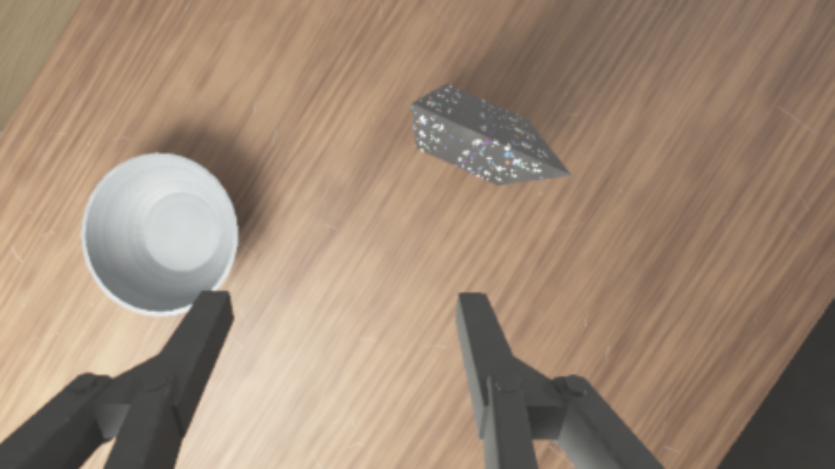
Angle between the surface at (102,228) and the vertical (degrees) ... 30
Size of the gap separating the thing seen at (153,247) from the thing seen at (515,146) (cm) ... 15.0
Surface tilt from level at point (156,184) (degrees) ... 43
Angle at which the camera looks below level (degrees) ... 85
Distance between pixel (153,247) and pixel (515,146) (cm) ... 33.0
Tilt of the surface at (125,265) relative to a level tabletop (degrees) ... 50
